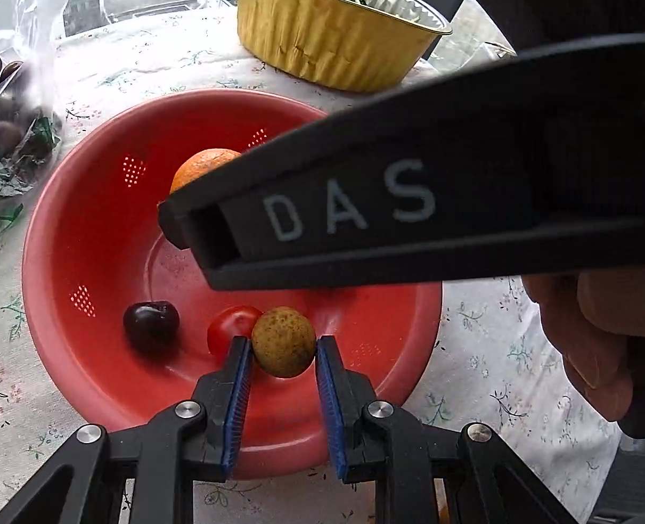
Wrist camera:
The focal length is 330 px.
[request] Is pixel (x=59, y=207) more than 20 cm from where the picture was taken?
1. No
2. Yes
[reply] 1.
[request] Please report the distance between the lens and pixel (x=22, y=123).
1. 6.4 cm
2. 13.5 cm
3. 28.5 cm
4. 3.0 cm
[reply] 2.
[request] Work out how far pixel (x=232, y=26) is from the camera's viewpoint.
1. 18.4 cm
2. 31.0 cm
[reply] 2.
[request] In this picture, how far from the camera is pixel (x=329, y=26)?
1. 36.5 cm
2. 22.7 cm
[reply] 2.
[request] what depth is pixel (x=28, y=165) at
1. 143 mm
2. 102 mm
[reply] 1.
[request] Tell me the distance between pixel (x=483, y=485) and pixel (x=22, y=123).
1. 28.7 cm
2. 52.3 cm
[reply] 1.
